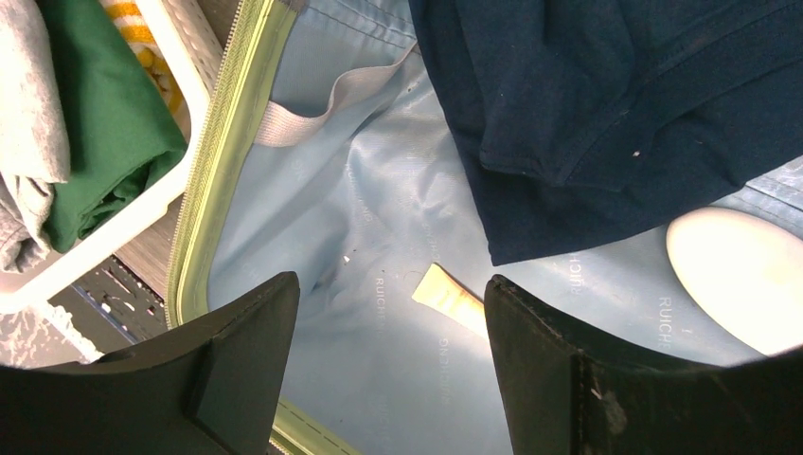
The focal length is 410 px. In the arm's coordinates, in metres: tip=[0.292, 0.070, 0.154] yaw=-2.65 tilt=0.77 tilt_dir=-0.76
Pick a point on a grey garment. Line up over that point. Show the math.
Grey garment: at (34, 147)
Spot straight below the gripper: (446, 232)
Gap right in the image ≈ -0.202 m
Gap up in the image ≈ 0.053 m
Image right, in the arm's axes = (cos(yaw), sin(yaw)) = (cos(-2.65), sin(-2.65)) = (-0.882, -0.472)
Image up, in the arm's axes = (-sin(yaw), cos(yaw)) = (0.472, -0.882)
Move = gap right · image right + gap up · image up = -0.202 · (-0.882, -0.472) + 0.053 · (0.472, -0.882) = (0.203, 0.049) m
Target = tip + move = (0.292, 0.070) + (0.203, 0.049) = (0.495, 0.119) m
Distance to move = √(0.203² + 0.049²) = 0.209 m
Lined up already (within 0.02 m)? 0.209 ≥ 0.02, so no
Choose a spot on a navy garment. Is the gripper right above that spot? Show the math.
Navy garment: at (623, 101)
Spot straight below the gripper: (446, 232)
Gap right in the image ≈ 0.089 m
Gap up in the image ≈ 0.071 m
Image right, in the arm's axes = (cos(yaw), sin(yaw)) = (cos(-2.65), sin(-2.65)) = (-0.882, -0.472)
Image up, in the arm's axes = (-sin(yaw), cos(yaw)) = (0.472, -0.882)
Move = gap right · image right + gap up · image up = 0.089 · (-0.882, -0.472) + 0.071 · (0.472, -0.882) = (-0.045, -0.105) m
Target = tip + move = (0.292, 0.070) + (-0.045, -0.105) = (0.247, -0.035) m
Distance to move = √((-0.045)² + (-0.105)²) = 0.114 m
Lined up (within 0.02 m)? 0.114 ≥ 0.02, so no
